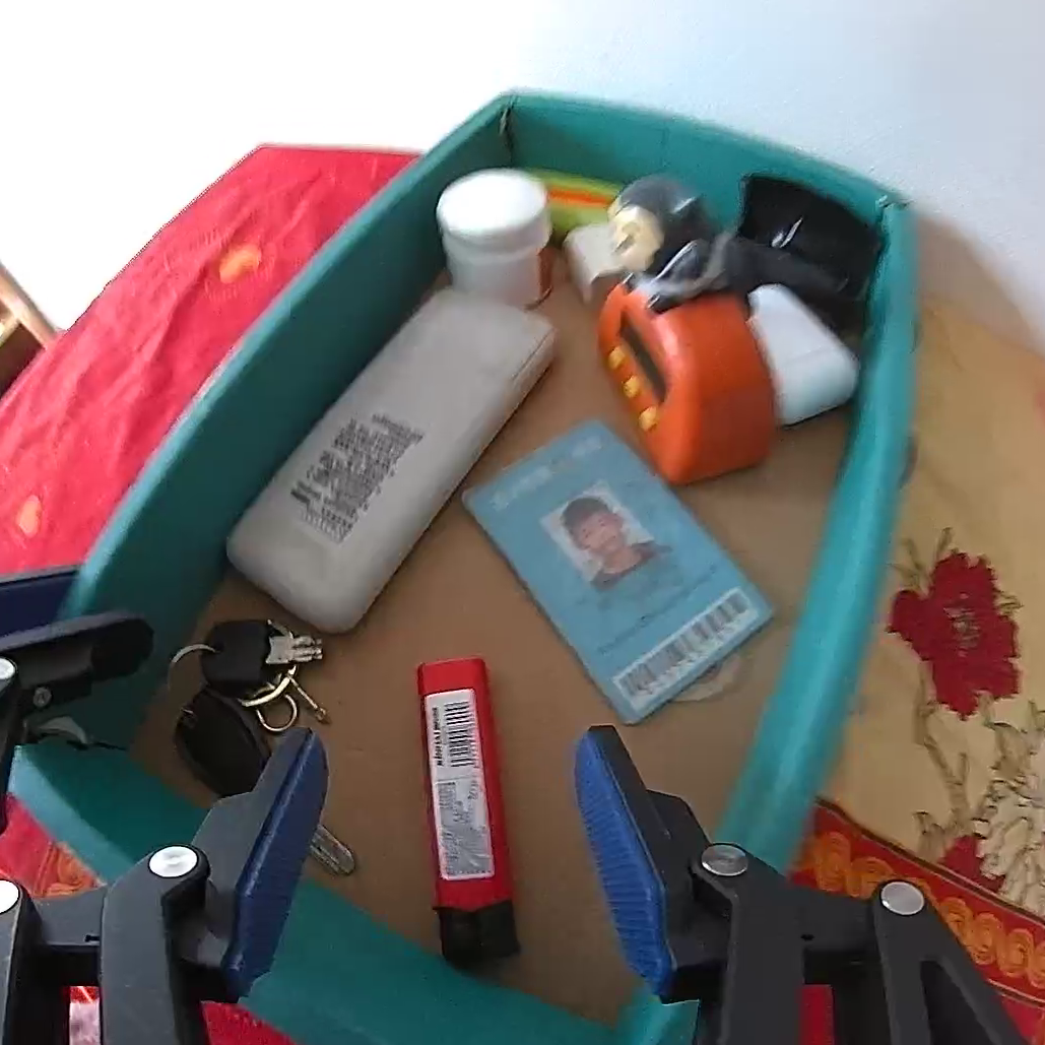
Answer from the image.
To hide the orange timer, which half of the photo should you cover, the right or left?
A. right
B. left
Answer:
A.
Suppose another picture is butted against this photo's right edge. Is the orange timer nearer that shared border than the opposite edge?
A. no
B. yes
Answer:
B.
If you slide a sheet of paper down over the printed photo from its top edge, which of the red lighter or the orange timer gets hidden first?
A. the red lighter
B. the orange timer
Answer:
B.
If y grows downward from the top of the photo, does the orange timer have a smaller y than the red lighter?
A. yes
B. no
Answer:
A.
